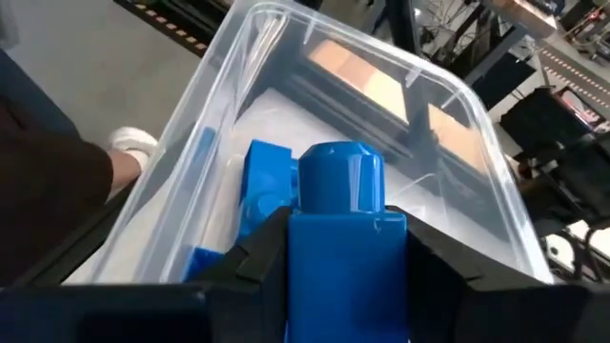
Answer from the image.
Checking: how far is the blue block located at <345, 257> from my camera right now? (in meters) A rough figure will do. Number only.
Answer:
0.08
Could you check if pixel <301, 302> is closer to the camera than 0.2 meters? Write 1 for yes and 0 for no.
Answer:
1
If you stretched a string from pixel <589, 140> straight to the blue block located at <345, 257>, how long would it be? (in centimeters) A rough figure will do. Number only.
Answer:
36
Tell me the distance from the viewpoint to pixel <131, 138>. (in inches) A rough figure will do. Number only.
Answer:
21
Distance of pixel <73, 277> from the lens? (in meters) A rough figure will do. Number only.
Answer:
0.20
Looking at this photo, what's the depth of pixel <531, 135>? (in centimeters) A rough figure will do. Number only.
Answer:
237
